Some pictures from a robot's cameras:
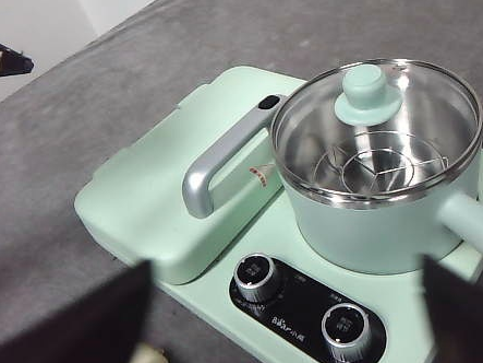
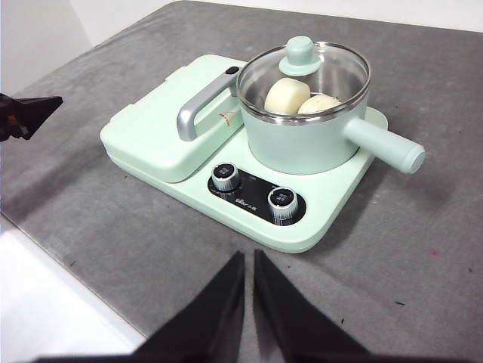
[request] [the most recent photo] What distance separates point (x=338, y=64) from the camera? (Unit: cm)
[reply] 43.1 centimetres
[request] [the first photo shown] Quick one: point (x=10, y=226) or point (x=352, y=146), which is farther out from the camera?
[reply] point (x=10, y=226)
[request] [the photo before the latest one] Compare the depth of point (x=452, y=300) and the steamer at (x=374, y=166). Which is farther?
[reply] the steamer at (x=374, y=166)
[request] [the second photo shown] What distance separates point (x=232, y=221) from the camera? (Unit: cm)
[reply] 39.4 centimetres
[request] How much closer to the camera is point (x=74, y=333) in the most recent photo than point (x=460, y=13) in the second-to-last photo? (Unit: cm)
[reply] 29.2 centimetres
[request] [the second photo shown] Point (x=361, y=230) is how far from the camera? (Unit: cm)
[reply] 41.6 centimetres
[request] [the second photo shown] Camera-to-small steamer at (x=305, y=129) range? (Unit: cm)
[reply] 36.6 centimetres
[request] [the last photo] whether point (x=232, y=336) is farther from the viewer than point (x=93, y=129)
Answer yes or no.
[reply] no
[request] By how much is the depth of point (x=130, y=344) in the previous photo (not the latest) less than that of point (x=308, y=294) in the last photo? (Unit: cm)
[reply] 25.8 centimetres
